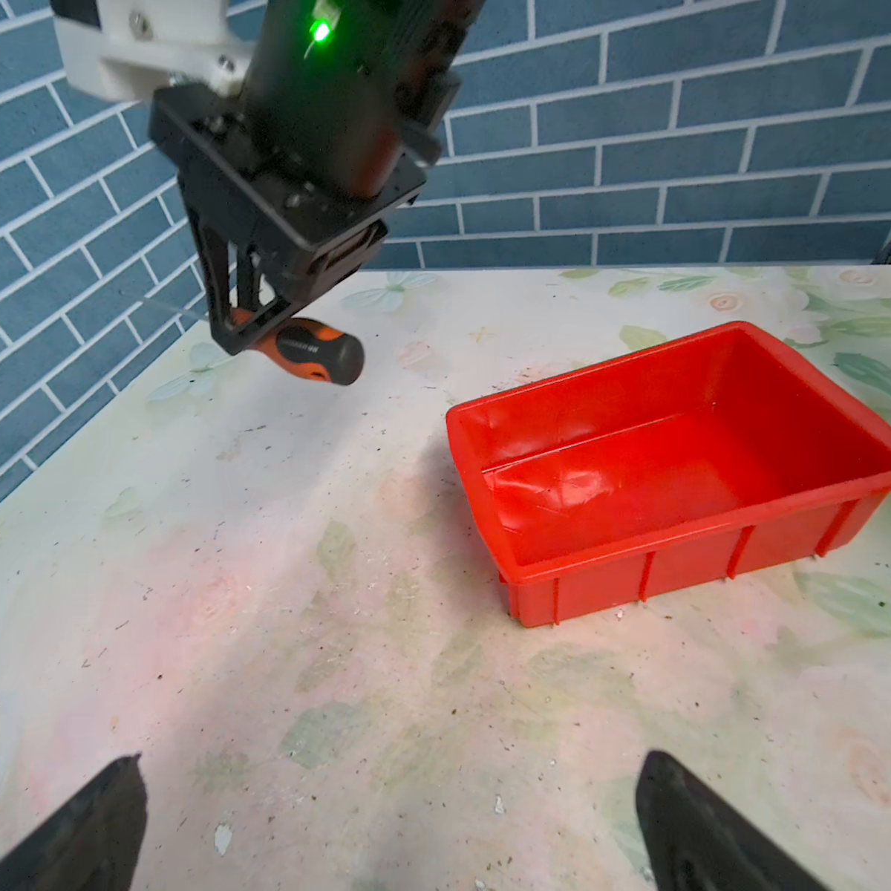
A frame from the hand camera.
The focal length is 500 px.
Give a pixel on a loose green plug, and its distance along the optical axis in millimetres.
No loose green plug in this image

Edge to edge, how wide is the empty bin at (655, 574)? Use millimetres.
143 millimetres

